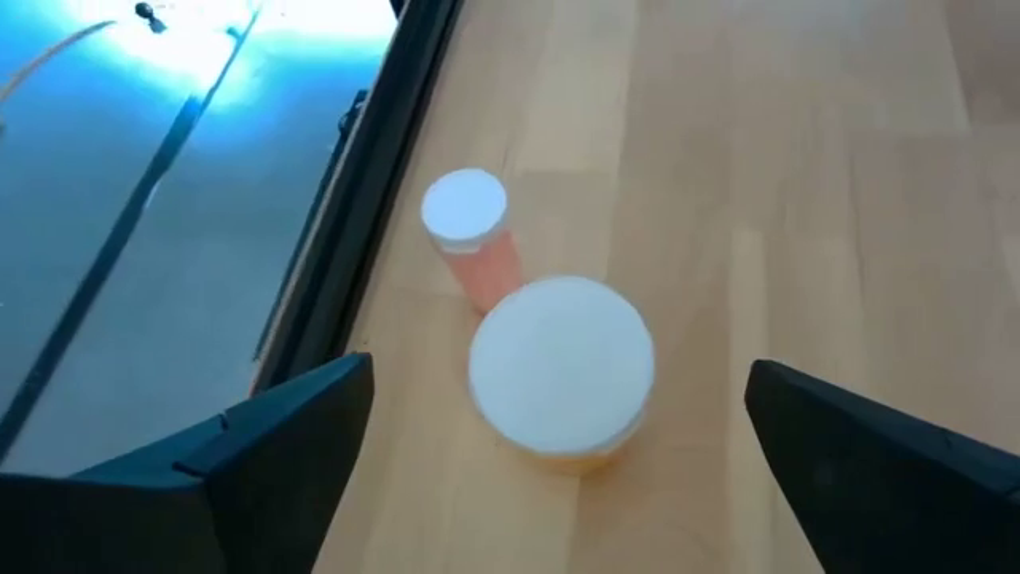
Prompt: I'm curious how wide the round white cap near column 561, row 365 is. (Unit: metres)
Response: Roughly 0.044 metres.

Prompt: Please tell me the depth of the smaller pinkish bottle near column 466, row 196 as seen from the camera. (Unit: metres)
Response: Roughly 0.155 metres.

